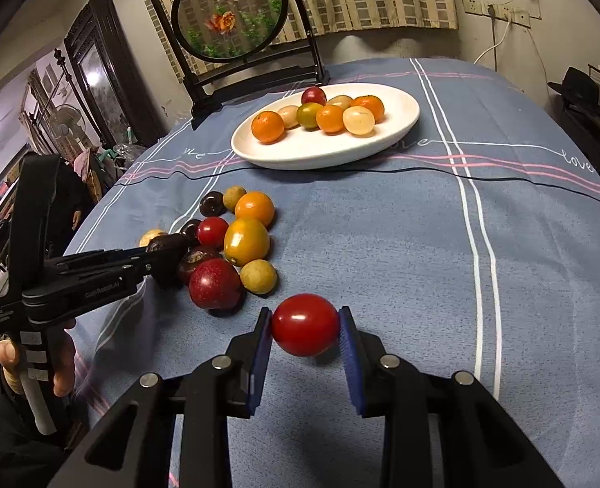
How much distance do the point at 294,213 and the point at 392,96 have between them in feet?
0.813

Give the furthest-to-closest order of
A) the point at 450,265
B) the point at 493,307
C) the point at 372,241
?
the point at 372,241
the point at 450,265
the point at 493,307

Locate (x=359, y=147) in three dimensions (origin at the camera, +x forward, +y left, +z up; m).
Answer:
(0.218, -0.055, 0.089)

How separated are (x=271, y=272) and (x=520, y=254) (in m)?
0.187

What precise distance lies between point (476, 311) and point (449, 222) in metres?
0.076

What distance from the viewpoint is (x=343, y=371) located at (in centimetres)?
13.1

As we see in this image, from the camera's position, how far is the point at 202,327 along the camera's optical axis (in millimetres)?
176

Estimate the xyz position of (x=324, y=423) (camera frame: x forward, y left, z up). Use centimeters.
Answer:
(11.3, -1.3, -9.9)

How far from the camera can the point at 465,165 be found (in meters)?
0.201

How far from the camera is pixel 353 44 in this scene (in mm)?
849

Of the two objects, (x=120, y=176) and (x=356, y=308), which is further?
(x=120, y=176)

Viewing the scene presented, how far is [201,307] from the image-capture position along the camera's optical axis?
0.166 meters

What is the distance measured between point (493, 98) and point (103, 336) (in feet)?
2.083

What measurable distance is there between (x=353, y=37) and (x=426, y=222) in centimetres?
111.2

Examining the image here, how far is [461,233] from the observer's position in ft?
0.531

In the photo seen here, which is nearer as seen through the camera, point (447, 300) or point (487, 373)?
point (487, 373)

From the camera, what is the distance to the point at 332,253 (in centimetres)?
18.7

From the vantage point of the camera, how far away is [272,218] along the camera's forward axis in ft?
0.751

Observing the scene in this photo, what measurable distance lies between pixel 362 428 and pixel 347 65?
74.9cm

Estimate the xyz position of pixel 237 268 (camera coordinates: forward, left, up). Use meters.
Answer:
(0.192, 0.049, -0.019)

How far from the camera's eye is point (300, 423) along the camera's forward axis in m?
0.115

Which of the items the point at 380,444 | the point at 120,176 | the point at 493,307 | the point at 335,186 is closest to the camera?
the point at 380,444

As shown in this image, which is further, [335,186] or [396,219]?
[335,186]
